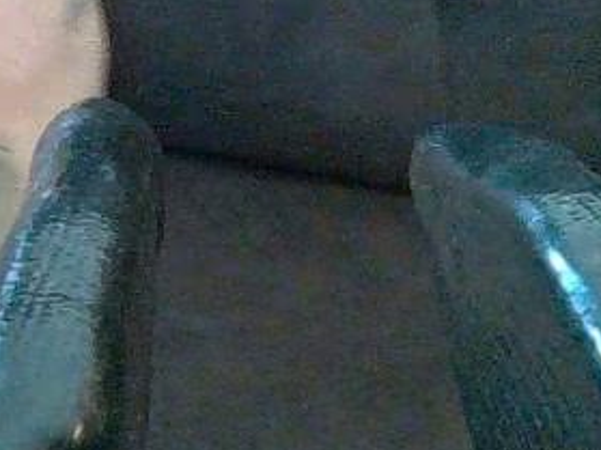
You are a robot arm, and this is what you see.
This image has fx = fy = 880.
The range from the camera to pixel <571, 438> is 6.9 centimetres.
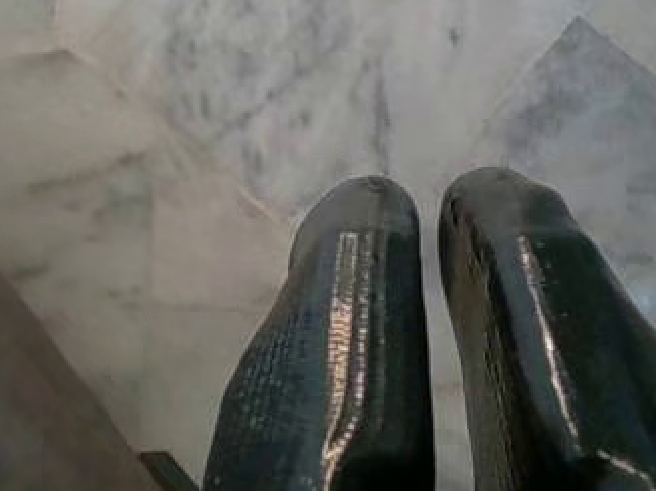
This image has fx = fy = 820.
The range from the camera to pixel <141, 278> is 70.5 centimetres.
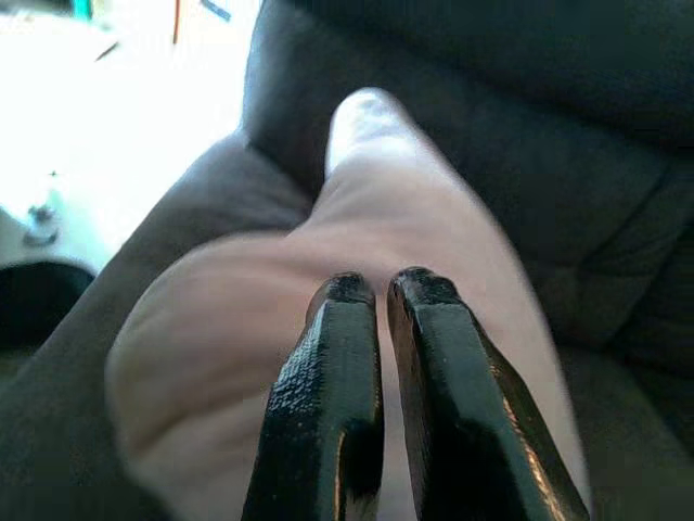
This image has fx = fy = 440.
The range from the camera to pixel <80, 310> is 35.1 centimetres.
